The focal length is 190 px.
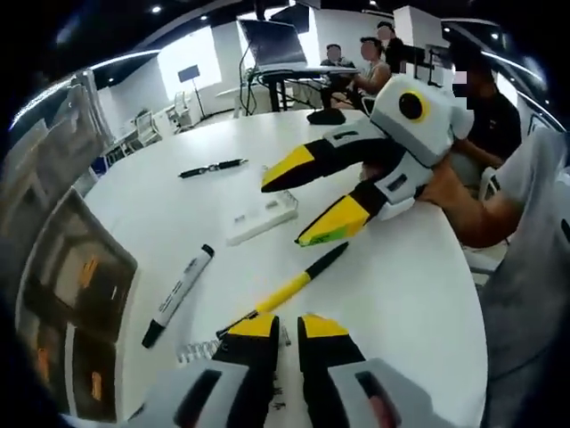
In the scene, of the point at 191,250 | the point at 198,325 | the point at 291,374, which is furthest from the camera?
the point at 191,250

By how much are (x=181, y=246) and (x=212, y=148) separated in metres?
0.283

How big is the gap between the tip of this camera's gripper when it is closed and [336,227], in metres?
0.059

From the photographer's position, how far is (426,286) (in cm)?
13.7

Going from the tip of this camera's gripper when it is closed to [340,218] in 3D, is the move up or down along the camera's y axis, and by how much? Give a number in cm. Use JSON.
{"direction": "up", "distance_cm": 5.5}

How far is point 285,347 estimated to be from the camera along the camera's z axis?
0.409 ft

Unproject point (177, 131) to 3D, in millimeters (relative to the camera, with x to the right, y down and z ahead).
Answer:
(-2286, -1938, 3032)

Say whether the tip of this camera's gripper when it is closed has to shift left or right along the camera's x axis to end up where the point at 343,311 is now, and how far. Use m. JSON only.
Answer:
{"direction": "right", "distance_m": 0.048}

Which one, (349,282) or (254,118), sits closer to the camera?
(349,282)

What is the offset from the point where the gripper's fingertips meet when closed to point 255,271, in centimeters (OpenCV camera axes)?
(-2.9, -0.7, 5.0)

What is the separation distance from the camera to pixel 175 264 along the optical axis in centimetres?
18.8

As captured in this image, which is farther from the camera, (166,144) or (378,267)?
(166,144)

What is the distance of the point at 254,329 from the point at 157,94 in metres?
4.911

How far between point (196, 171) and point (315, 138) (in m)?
0.245

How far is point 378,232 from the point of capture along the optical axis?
0.610 feet

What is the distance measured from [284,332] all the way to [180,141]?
0.629 meters

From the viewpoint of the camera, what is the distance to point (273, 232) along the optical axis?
0.204 m

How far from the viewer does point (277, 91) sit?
25.56 inches

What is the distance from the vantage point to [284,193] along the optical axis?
229 millimetres

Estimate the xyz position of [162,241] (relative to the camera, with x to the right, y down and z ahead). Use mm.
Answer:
(-172, 21, 215)

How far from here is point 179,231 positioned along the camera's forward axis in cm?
22.2

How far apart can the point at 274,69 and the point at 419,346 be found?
2.325 feet

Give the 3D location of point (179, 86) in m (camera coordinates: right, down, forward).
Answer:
(-2.348, -2.981, 2.701)

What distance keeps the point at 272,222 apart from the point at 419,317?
0.585ft

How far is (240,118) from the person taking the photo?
0.546 meters

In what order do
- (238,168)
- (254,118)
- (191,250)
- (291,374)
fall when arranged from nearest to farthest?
(291,374)
(191,250)
(238,168)
(254,118)
